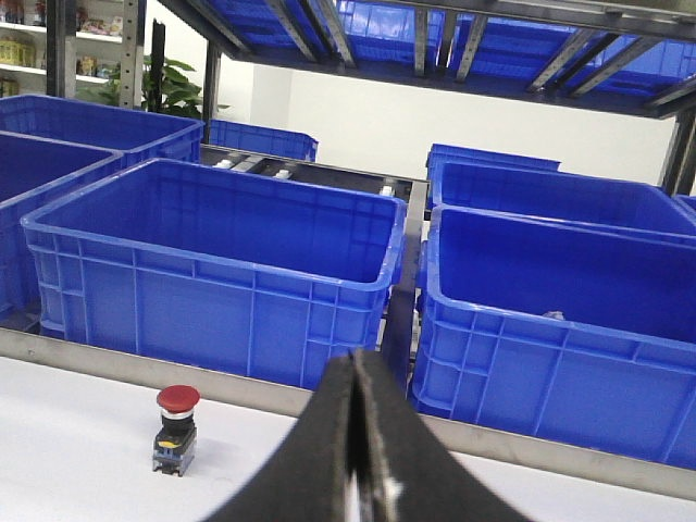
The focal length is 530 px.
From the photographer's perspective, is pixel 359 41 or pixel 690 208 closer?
pixel 690 208

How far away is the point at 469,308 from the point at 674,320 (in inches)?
18.78

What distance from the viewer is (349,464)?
79 mm

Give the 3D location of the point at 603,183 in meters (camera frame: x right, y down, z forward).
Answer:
(0.538, -0.136, 1.123)

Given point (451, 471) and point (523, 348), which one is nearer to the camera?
point (451, 471)

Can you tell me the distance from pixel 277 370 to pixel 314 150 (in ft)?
5.65

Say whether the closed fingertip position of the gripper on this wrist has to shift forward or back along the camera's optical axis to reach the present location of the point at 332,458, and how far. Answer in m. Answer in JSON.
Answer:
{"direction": "back", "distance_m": 0.041}

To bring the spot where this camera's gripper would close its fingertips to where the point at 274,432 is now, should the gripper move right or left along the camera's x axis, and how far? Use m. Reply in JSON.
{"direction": "left", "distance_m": 0.081}

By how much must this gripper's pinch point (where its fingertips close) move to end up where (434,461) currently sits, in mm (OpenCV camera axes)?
(9, -3, -43)

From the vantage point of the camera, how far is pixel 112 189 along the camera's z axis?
77.9cm

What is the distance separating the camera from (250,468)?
0.54 m

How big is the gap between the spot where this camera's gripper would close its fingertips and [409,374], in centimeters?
58.1

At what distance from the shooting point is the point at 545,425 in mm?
596

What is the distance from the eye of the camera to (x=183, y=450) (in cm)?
50.7

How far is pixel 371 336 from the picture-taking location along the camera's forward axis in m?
0.61

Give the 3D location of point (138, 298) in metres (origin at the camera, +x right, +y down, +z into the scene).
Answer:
(-0.239, 0.058, 0.625)

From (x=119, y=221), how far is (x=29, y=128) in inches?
25.40

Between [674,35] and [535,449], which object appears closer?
[535,449]

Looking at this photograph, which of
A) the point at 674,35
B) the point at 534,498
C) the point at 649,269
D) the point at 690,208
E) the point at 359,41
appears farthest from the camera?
the point at 359,41

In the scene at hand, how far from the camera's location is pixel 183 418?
500 millimetres

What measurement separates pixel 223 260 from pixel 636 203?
0.92m

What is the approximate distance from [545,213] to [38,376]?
0.97 metres

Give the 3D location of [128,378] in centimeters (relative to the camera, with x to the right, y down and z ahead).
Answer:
(-26.3, 15.9, 65.6)

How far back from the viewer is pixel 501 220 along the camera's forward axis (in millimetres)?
838

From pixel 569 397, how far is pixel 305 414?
563 mm

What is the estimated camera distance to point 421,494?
2.60 inches

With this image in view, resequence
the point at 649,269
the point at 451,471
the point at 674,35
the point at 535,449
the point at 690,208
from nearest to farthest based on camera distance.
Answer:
the point at 451,471 → the point at 535,449 → the point at 649,269 → the point at 690,208 → the point at 674,35
